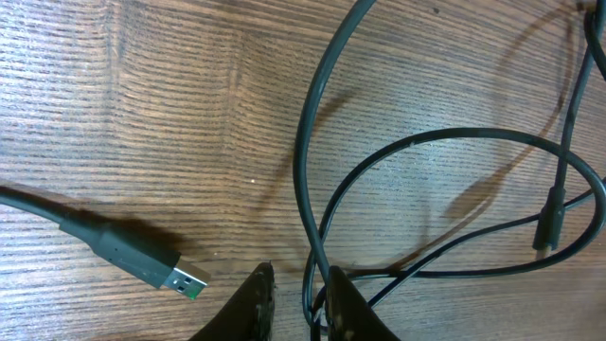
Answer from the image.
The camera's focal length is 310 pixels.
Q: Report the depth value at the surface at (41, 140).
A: Around 0.092 metres
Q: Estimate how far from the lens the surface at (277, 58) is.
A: Around 0.110 metres
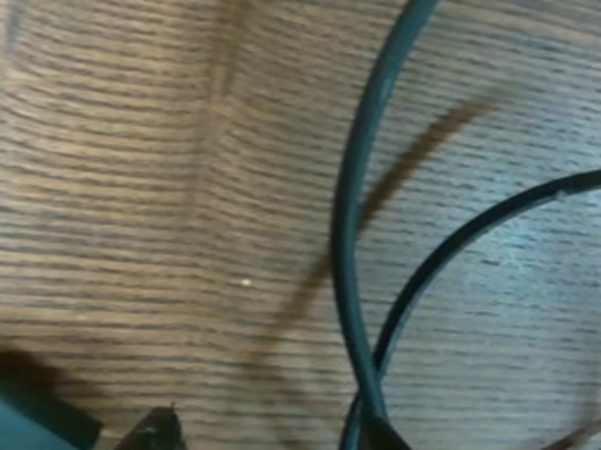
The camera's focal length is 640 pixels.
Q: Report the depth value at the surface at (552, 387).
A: Around 0.157 metres
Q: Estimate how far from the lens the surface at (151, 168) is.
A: Around 0.113 metres
